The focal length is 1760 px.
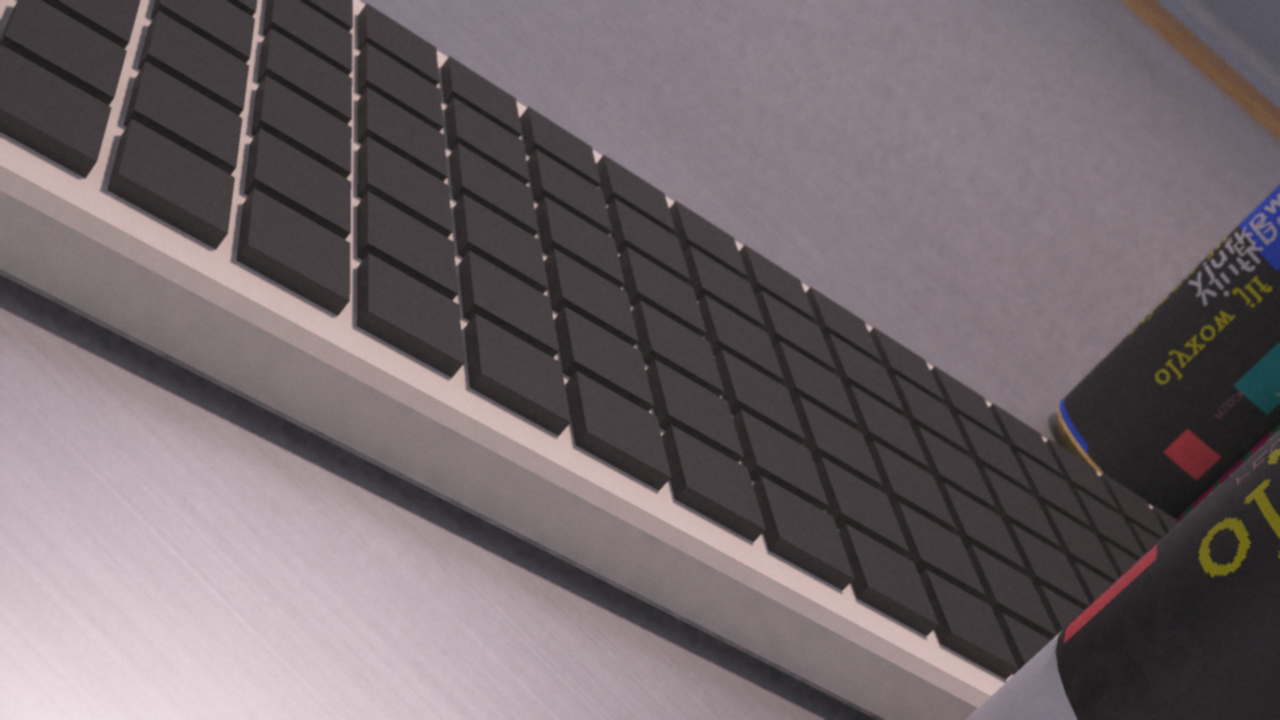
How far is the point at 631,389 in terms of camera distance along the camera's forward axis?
0.921 feet

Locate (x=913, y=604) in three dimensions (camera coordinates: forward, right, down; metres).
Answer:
(0.290, 0.045, 0.040)

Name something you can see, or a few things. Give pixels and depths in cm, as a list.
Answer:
- keyboard [540, 341]: 27.2 cm

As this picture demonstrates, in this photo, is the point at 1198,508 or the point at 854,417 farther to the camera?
the point at 854,417

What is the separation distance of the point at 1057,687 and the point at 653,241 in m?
0.131

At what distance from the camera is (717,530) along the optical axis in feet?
0.886

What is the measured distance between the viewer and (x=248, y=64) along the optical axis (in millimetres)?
286

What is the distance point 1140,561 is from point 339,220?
0.409 feet

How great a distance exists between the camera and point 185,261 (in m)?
0.227

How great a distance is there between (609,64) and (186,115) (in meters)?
0.235

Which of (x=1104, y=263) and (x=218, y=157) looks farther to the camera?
(x=1104, y=263)

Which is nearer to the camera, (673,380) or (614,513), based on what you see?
(614,513)

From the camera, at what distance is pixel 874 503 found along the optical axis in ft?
1.024

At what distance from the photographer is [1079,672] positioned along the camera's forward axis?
23.9 cm

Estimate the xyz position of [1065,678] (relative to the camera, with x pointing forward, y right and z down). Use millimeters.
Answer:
(241, 58, 44)

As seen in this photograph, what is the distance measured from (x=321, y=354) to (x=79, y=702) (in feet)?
0.224

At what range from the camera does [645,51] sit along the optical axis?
1.669 ft

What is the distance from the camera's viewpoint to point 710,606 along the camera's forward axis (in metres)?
0.269
